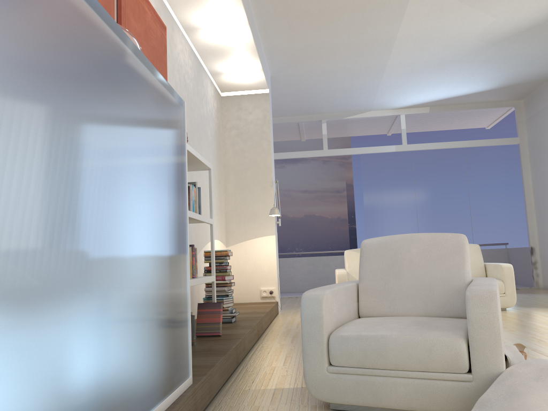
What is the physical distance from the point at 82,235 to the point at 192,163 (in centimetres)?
245

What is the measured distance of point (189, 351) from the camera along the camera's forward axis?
2257mm

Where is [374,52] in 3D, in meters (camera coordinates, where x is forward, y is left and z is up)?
(6.68, -1.41, 2.16)

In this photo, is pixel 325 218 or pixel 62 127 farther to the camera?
pixel 325 218

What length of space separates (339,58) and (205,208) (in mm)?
3042

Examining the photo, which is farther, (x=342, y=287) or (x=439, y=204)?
(x=439, y=204)

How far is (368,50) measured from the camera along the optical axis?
260 inches

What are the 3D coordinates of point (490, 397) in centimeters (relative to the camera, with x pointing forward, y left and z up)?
(186, -85, -75)

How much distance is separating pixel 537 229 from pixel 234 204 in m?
5.82

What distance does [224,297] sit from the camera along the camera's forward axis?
452 centimetres

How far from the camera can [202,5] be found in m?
4.63

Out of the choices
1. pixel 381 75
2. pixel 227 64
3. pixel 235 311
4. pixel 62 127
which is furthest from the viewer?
pixel 381 75

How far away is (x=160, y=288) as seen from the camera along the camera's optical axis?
191 cm

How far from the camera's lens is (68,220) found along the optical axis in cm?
123

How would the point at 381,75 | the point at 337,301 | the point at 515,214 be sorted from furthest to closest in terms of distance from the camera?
the point at 515,214
the point at 381,75
the point at 337,301

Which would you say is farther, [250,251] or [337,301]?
[250,251]

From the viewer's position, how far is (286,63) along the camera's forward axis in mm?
6928

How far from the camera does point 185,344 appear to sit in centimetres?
221

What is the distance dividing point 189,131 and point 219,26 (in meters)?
1.17

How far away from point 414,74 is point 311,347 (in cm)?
628

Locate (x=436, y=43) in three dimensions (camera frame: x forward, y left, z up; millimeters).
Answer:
(6493, -2222, 2215)

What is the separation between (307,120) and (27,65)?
860 centimetres

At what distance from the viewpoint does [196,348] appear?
10.6 feet
